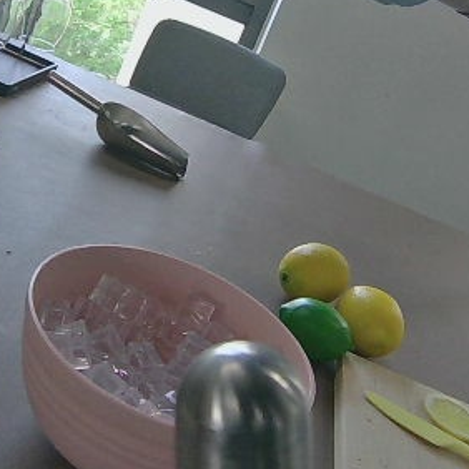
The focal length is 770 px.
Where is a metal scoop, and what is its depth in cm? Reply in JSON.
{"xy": [127, 132], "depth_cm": 105.2}
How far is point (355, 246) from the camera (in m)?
1.075
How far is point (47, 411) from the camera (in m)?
0.454
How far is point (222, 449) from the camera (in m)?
0.134
